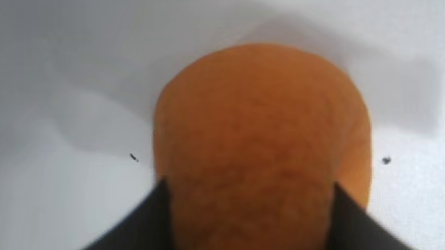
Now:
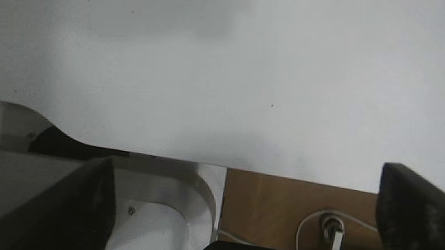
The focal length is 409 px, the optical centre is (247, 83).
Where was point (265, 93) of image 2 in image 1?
out of view
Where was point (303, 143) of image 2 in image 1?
out of view
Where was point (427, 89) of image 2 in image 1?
out of view
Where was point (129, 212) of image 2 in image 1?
out of view
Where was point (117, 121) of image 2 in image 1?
out of view
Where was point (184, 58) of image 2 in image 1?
out of view
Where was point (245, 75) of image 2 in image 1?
out of view
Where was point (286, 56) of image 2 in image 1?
out of view
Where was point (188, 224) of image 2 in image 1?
out of view
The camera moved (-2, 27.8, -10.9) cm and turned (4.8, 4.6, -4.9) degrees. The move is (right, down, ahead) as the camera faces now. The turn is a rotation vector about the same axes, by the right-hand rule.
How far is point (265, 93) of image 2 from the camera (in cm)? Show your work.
In image 1: out of view, so can't triangulate
Estimated depth ≈ 30.9 cm
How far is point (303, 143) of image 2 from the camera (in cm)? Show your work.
In image 1: out of view, so can't triangulate
Estimated depth ≈ 31.4 cm
